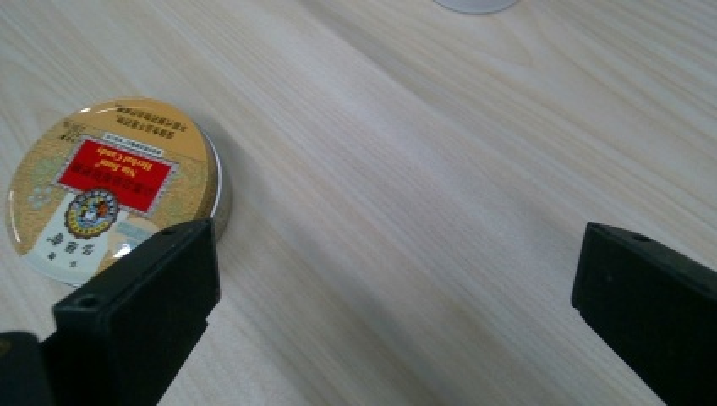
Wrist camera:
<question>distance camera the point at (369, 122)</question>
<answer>The camera is 15.7 centimeters from the point at (369, 122).</answer>
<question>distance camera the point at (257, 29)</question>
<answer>The camera is 17.6 centimeters from the point at (257, 29).</answer>
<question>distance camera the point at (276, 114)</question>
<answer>The camera is 16.0 centimeters from the point at (276, 114).</answer>
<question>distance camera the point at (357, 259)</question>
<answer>The camera is 13.8 centimeters from the point at (357, 259).</answer>
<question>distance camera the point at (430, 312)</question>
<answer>The camera is 13.1 centimeters from the point at (430, 312).</answer>
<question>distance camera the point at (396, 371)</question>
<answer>The camera is 12.5 centimeters from the point at (396, 371).</answer>
